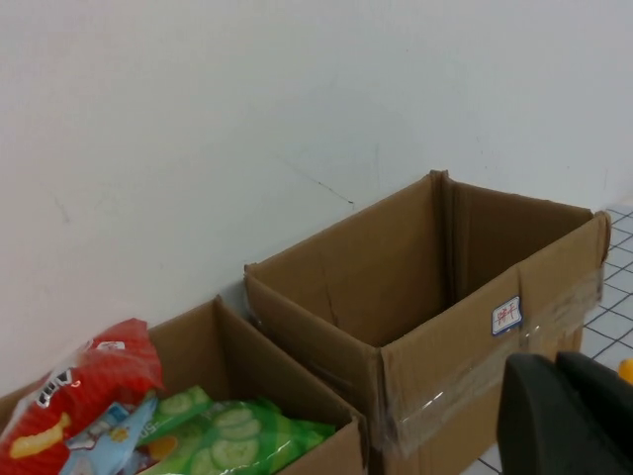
distance camera the point at (494, 110)
Give it in centimeters. Round it. Leave out the unit.
74
distance camera the point at (131, 310)
Give it in centimeters. Round it. Leave out the unit.
51
distance camera the point at (237, 237)
Give it in centimeters. Round it. Leave out the unit.
56
distance camera the point at (20, 369)
Give it in centimeters. Round it. Leave out the unit.
47
distance camera the point at (163, 194)
Give it in centimeters. Round it. Leave out the unit.
50
